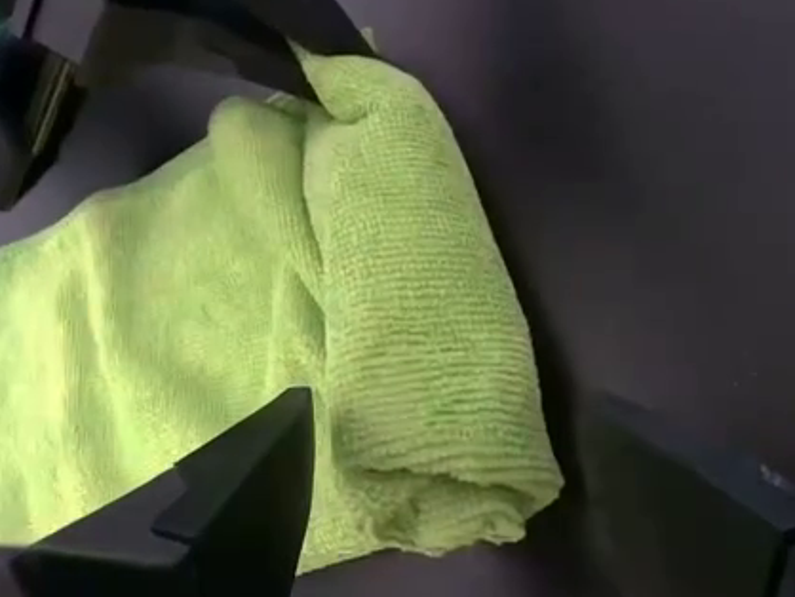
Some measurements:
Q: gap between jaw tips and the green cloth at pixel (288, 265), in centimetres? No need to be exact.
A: 8 centimeters
